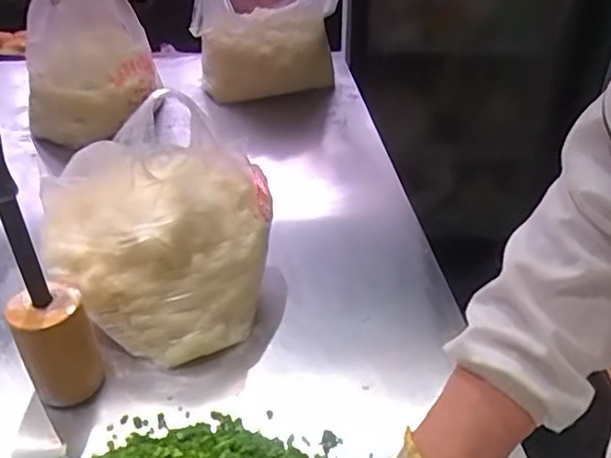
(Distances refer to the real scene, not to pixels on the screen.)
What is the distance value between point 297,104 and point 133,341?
0.731 m

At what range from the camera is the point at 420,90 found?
1792mm

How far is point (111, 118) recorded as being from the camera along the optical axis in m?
1.082

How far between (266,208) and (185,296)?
15.4 centimetres

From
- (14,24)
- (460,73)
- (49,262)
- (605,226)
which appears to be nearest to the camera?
(605,226)

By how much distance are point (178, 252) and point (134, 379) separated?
0.165 meters

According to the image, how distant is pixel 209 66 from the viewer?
1.179 metres

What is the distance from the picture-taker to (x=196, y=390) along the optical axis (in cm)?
74.7

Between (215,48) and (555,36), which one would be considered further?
(555,36)

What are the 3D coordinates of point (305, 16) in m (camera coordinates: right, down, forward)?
(0.000, -0.404, 1.206)

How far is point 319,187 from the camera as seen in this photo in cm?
143.9

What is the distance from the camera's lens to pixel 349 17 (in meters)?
1.515

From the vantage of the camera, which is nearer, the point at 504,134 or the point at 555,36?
the point at 555,36

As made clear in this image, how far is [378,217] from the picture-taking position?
1077 millimetres

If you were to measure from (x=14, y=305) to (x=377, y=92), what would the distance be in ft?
4.196

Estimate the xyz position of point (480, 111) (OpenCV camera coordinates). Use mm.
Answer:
(525, -352, 1882)

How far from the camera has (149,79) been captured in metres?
1.103

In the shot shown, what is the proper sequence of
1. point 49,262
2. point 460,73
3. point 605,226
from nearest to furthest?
point 605,226
point 49,262
point 460,73

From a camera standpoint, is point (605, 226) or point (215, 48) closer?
point (605, 226)

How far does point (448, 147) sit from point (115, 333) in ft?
4.529

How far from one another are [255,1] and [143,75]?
0.997 ft

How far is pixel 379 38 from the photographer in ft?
5.391

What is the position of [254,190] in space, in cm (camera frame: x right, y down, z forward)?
(-6.2, -4.7, 77.3)
